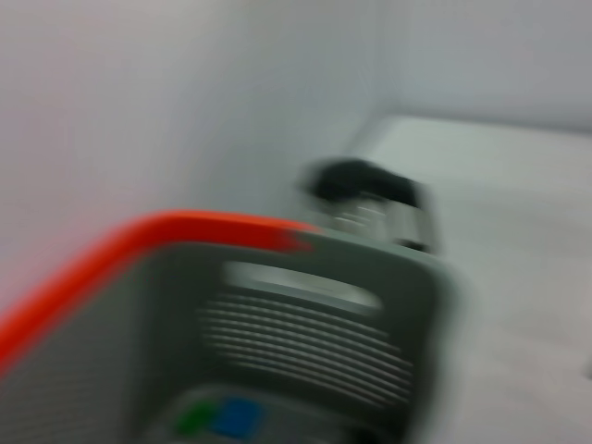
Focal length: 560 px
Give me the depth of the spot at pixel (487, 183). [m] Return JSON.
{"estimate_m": 0.743}

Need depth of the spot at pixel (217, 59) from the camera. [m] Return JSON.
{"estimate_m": 0.472}

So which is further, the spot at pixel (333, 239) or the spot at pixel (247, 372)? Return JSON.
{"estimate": "spot at pixel (247, 372)"}

